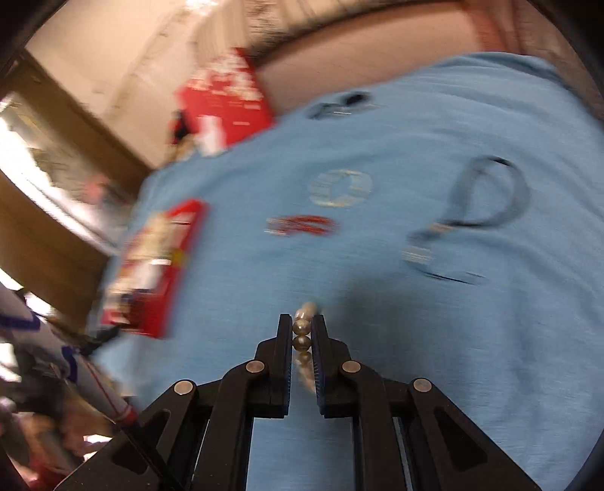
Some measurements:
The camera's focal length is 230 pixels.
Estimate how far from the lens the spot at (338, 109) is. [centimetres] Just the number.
35.2
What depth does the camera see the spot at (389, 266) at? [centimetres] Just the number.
17.7
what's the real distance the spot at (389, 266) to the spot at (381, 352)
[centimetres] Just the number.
6.9
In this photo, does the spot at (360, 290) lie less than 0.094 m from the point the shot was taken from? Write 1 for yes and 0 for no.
0
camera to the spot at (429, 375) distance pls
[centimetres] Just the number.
11.9
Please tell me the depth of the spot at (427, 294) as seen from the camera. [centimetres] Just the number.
14.9
